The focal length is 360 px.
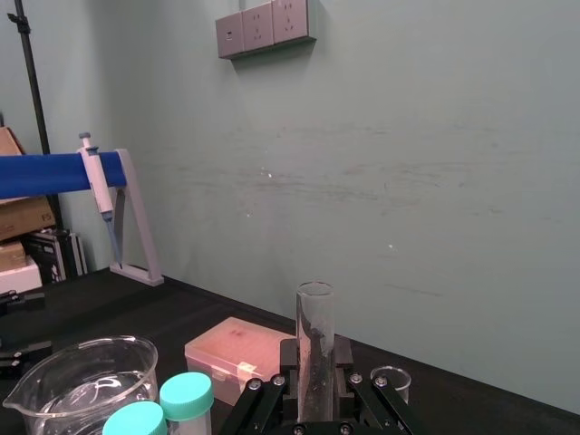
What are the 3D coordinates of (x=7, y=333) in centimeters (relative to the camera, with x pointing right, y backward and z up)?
(-45.5, -56.3, -17.6)

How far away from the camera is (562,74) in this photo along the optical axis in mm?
531

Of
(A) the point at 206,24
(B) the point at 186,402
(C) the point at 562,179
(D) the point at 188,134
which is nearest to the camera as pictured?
(B) the point at 186,402

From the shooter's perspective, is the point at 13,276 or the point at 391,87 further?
the point at 13,276

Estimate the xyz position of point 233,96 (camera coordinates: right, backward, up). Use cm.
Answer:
(-15.6, -92.3, 32.9)

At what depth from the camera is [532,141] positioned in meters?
0.569

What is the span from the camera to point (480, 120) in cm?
60.6

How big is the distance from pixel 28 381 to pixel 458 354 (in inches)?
28.10

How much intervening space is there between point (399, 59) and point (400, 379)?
1.840 ft

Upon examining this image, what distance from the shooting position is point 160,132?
1.135 metres

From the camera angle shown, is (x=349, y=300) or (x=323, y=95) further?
(x=349, y=300)

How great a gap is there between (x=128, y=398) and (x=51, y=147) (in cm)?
179.0

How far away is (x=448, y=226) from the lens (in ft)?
2.215

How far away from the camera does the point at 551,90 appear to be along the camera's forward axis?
1.778 ft

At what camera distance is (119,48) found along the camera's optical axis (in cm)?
116.9

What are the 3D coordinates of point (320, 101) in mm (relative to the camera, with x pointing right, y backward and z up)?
(58, -779, 265)

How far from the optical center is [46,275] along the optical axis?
5.339ft

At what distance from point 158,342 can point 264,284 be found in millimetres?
500

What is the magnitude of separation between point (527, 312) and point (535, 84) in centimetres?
38.3

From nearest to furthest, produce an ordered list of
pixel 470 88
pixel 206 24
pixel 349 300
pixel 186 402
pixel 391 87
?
pixel 186 402 < pixel 470 88 < pixel 391 87 < pixel 349 300 < pixel 206 24

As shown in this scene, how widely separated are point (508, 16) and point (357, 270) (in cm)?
54.0

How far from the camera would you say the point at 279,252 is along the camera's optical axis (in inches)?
37.26
